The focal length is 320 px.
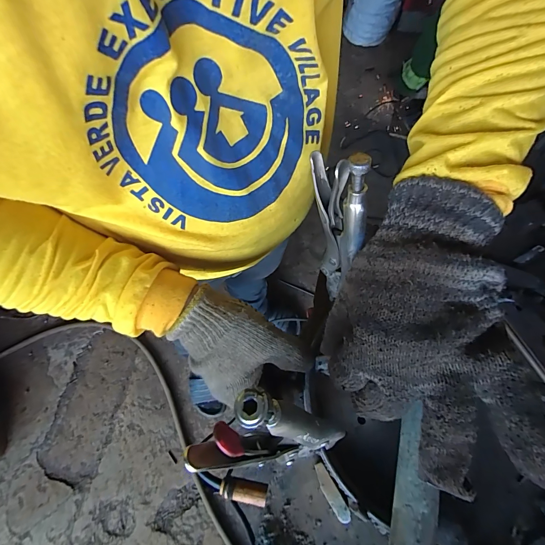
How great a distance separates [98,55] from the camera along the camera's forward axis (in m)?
0.152

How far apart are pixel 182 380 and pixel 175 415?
0.111 m

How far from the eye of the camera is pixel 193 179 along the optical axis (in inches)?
9.41

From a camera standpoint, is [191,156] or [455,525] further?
[455,525]

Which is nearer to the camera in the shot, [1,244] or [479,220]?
[479,220]

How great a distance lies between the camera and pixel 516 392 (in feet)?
0.591

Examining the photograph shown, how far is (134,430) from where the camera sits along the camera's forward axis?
1.037 m

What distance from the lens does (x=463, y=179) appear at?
19.7cm

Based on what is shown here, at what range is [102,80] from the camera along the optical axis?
16.4 cm

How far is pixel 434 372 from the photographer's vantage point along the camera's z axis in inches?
7.60

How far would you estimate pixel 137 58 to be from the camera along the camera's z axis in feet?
0.550

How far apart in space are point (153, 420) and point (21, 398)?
0.437m

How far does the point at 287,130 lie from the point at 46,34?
0.154 meters

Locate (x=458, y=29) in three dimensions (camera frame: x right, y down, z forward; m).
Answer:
(0.128, -0.167, 0.222)

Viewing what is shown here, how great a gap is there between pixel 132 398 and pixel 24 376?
0.371 meters

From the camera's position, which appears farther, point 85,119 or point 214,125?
point 214,125

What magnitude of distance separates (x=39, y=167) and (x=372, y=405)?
0.251 metres

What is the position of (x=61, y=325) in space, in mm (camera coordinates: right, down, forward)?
(-781, 195, 1190)

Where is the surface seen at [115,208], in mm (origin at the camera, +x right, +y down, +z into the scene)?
(-124, -50, 254)

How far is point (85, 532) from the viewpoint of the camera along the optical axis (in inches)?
36.05

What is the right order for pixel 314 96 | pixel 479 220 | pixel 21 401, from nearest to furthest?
pixel 479 220 → pixel 314 96 → pixel 21 401

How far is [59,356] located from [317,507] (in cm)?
115.8

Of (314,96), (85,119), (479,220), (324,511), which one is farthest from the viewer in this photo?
(324,511)
